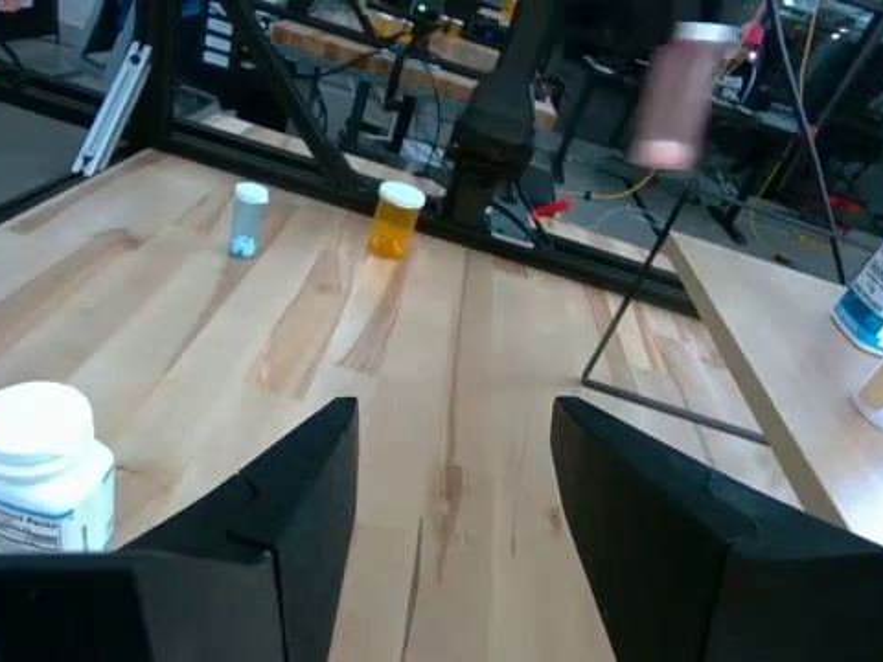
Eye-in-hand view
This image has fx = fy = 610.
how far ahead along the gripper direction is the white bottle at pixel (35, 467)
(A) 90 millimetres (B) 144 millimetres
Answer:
A
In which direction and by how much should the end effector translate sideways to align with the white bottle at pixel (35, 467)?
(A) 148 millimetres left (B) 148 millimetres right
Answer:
A
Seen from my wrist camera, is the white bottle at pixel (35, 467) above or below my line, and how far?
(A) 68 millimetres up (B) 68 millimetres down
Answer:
B
